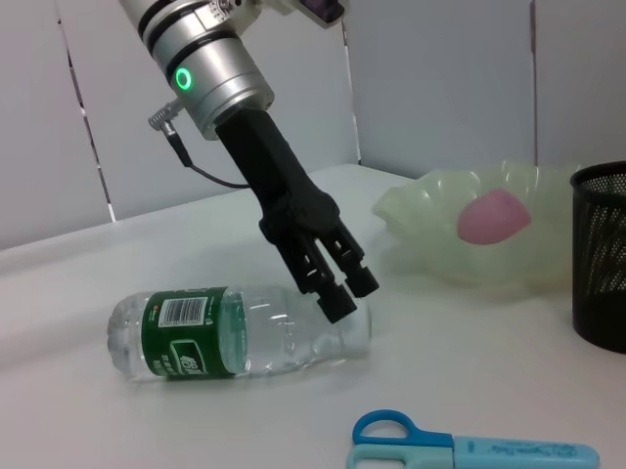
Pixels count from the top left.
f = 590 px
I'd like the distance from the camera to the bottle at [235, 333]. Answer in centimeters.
I'd say 39.6 centimeters.
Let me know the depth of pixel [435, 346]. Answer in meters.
0.416 meters or so.
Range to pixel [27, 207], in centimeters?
81.6 centimeters, roughly.
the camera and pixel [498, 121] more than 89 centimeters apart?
No.
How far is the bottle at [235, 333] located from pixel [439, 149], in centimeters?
Around 47.5 centimeters, point to point.
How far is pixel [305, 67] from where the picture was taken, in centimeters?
Maybe 91.6 centimeters.
